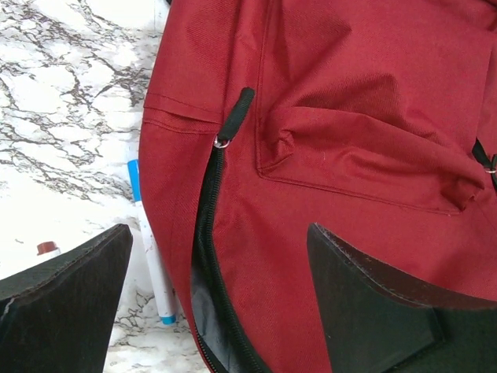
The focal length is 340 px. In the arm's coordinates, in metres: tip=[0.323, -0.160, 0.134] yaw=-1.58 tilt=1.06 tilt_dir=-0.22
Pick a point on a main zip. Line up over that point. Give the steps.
Main zip: at (209, 231)
Spot straight below the gripper: (187, 233)
Gap right in the image ≈ 0.017 m
Gap up in the image ≈ 0.001 m
Image right, in the arm's axes = (cos(yaw), sin(yaw)) = (cos(-1.58), sin(-1.58)) = (-0.009, -1.000)
Image up, in the arm's axes = (-sin(yaw), cos(yaw)) = (1.000, -0.009)
Move = gap right × image right + gap up × image up = 0.017 × (-0.009, -1.000) + 0.001 × (1.000, -0.009) = (0.001, -0.017) m
Goal = tip + move = (0.323, -0.160) + (0.001, -0.017) = (0.324, -0.177) m
Distance to move = √(0.001² + (-0.017)²) = 0.017 m
Lined up already (within 0.02 m)? 0.017 < 0.02, so yes
